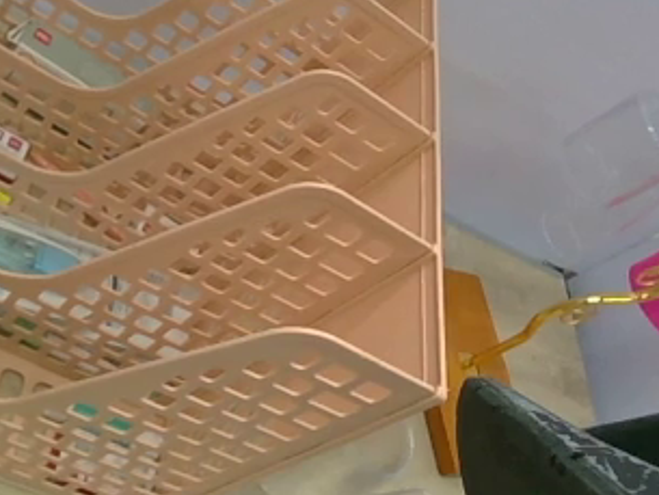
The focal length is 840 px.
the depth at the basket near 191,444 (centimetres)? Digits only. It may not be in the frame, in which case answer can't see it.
43.7
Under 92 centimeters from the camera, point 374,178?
yes
